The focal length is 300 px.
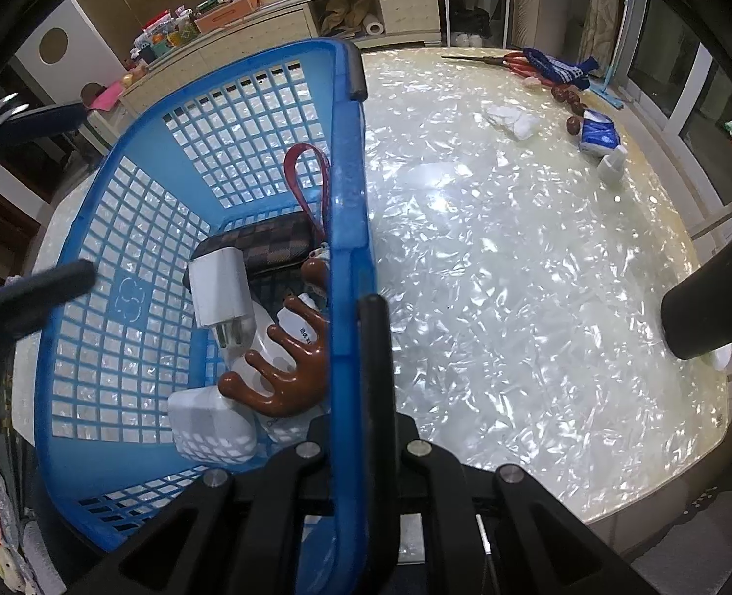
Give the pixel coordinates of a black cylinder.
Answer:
[700,317]

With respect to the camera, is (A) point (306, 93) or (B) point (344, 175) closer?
(B) point (344, 175)

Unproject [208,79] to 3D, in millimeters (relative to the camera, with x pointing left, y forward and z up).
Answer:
(104, 142, 149)

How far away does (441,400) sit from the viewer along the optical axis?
0.177m

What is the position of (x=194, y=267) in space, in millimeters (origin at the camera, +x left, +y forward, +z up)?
(107, 166, 20)

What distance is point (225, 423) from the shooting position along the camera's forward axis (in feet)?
0.489

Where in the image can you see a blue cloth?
[558,70]

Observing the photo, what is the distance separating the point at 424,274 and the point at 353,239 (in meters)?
0.144

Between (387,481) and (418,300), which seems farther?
(418,300)

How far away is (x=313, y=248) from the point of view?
7.71 inches

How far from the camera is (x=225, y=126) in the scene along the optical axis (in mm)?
178

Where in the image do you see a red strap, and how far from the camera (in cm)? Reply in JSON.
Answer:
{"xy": [309, 175], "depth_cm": 22.9}

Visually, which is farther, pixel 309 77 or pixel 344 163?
pixel 309 77

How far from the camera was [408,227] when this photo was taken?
22.5 centimetres

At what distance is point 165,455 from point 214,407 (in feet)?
0.194

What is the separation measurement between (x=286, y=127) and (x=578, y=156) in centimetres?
28.0

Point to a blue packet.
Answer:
[598, 136]

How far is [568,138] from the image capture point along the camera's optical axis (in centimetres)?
23.8

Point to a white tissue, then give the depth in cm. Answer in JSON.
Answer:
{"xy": [512, 119], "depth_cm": 24.2}

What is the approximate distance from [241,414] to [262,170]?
17.8 centimetres

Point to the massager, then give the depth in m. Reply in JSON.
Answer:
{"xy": [289, 376], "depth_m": 0.155}

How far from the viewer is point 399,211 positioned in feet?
0.759

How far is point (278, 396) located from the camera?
0.498 ft
